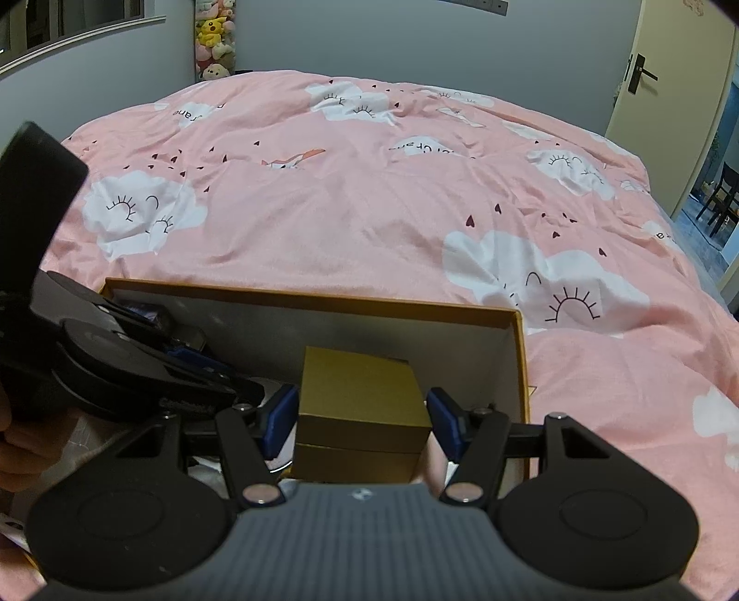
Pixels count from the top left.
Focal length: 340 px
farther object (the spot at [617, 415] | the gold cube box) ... spot at [617, 415]
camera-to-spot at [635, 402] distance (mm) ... 192
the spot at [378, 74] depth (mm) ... 1662
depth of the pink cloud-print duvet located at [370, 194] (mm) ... 384
